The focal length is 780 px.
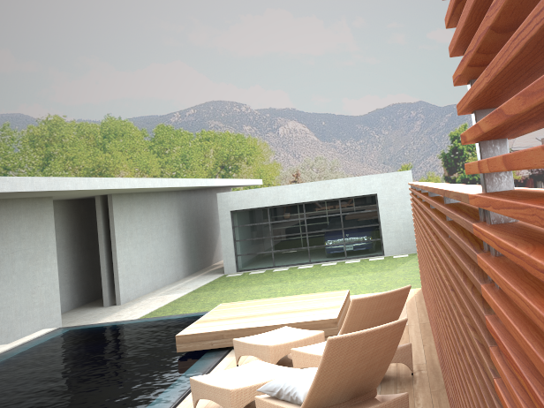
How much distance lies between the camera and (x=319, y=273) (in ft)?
78.5

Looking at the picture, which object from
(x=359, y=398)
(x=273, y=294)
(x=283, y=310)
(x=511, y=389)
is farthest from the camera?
(x=273, y=294)

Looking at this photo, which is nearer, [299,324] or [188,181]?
[299,324]

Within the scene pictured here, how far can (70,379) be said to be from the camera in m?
9.54

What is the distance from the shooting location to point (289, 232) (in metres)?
27.4

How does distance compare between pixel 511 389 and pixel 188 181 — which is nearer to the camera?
pixel 511 389

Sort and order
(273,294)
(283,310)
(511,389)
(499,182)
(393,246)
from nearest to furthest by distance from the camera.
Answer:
1. (511,389)
2. (499,182)
3. (283,310)
4. (273,294)
5. (393,246)

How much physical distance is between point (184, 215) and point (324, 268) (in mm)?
6329

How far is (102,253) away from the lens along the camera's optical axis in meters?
22.0

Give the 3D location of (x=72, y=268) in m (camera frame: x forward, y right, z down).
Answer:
(22.73, -5.50, 1.74)

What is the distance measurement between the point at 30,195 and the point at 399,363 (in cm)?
1018

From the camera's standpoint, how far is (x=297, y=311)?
1068 cm

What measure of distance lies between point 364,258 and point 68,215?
989 cm

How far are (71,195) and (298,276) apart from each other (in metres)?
7.46

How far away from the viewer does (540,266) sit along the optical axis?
1182 millimetres

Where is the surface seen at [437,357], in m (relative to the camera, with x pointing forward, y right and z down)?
(8.03, 1.67, 1.53)

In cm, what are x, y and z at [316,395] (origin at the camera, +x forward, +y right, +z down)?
(565, 32, 131)

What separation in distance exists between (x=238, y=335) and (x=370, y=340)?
4.53 metres

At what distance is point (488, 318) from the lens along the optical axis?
2.17m

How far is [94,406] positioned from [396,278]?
1292 cm

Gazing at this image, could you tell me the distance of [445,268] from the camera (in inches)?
165

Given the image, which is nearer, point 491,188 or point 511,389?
point 511,389

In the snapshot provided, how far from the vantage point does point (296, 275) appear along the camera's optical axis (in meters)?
24.0
